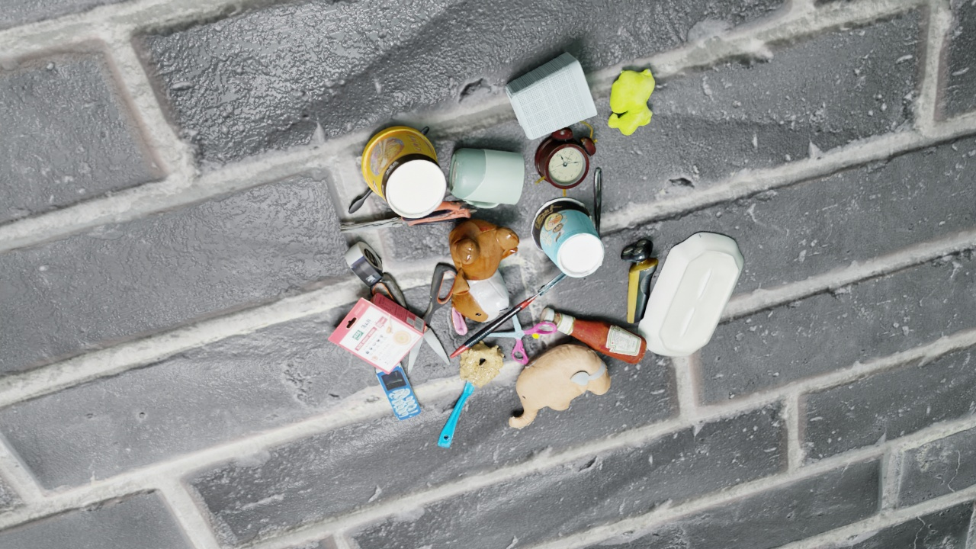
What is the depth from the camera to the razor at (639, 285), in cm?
127.3
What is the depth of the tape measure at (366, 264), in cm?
115.0
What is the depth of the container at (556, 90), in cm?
107.0
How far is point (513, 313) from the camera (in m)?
1.212
